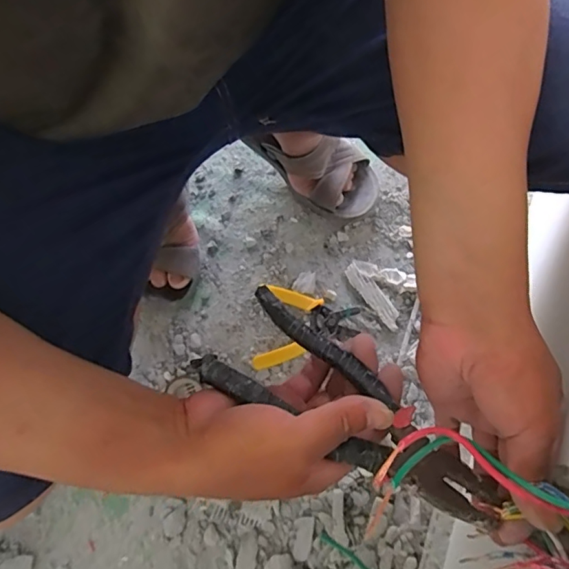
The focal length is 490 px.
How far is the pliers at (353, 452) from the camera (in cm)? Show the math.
Opposite edges: (262, 306), (504, 497)
Actual size across the line of sight ≈ 18.8 cm
Size in the image = √((504 − 262)² + (497 − 306)²) = 308 px
Depth = focal length × actual size / size in the image = 490 × 18.8 / 308 = 29.9 cm
